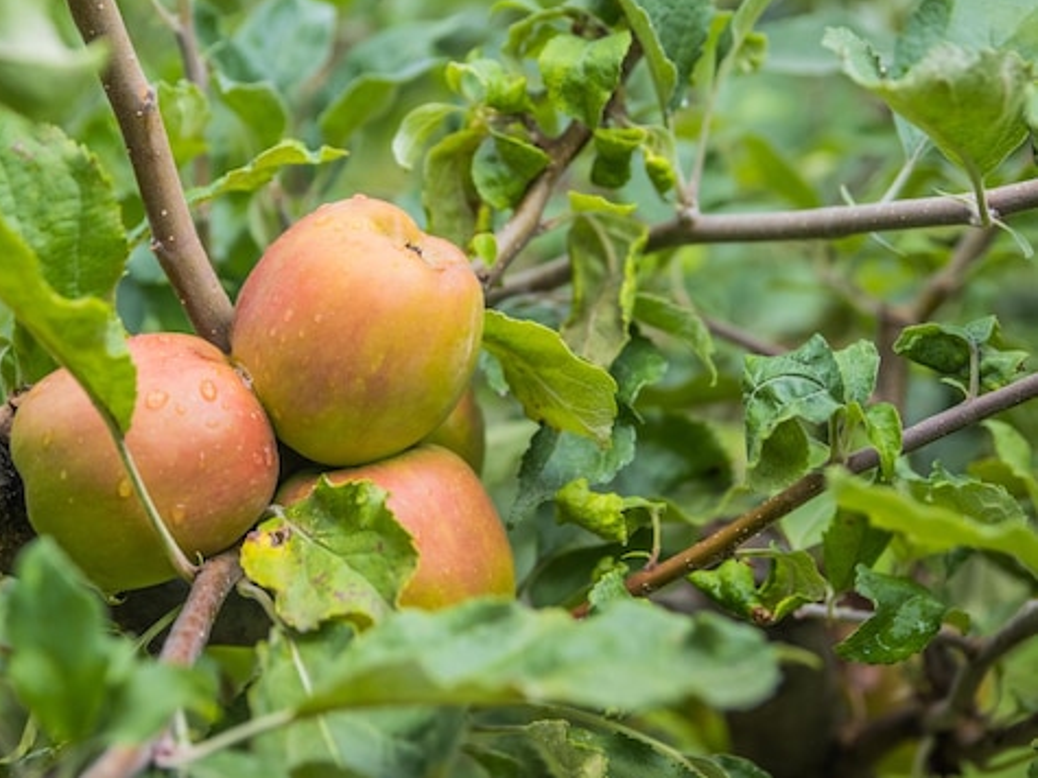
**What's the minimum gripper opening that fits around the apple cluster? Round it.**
12 cm

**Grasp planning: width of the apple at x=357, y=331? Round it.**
7 cm

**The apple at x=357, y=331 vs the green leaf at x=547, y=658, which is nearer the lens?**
the green leaf

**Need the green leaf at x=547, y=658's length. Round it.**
10 cm

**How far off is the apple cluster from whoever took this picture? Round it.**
55 cm

